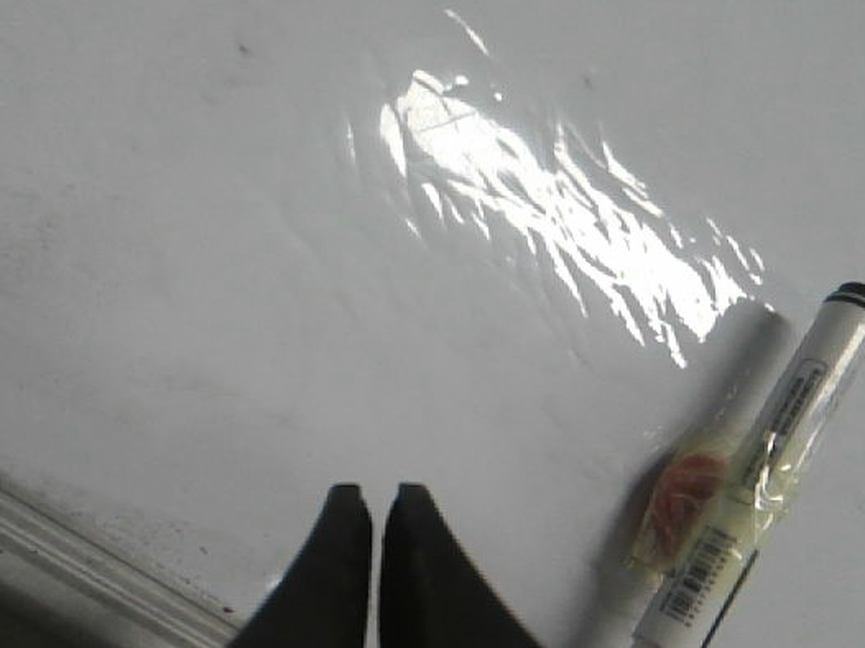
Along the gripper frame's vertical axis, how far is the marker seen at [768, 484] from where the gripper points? 3.4 centimeters down
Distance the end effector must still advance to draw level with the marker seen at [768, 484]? 6.9 centimeters
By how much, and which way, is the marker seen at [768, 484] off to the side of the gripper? 9.3 centimeters right
